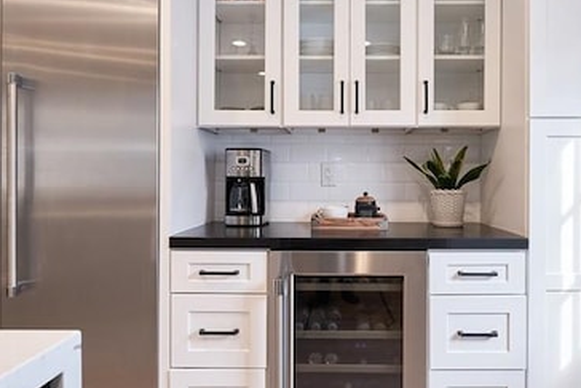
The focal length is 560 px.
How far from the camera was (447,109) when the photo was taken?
104 inches

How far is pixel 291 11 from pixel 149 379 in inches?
68.4

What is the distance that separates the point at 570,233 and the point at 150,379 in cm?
181

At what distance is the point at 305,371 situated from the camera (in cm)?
235

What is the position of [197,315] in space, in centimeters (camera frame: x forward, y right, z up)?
(234, -37, -49)

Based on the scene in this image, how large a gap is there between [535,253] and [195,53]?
1.77m

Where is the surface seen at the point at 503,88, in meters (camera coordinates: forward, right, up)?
(2.55, 1.00, 0.50)

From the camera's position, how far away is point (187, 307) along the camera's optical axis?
7.68 feet

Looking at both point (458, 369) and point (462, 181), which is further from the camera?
point (462, 181)

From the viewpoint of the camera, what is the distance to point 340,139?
2.99 metres

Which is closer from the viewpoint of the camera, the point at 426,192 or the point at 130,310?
the point at 130,310

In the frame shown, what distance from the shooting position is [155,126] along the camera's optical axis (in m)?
2.32

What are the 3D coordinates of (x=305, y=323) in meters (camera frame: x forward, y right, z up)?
(2.35, 0.07, -0.54)

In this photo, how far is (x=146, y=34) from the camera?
7.56 ft

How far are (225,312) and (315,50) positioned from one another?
4.21 ft

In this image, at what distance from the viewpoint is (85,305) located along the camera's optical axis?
7.70 ft

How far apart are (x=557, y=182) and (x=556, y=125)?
237 millimetres

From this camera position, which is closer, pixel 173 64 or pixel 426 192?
pixel 173 64

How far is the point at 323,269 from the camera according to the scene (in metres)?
2.29

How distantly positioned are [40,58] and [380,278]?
5.36 feet

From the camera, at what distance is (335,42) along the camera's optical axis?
2.65 m
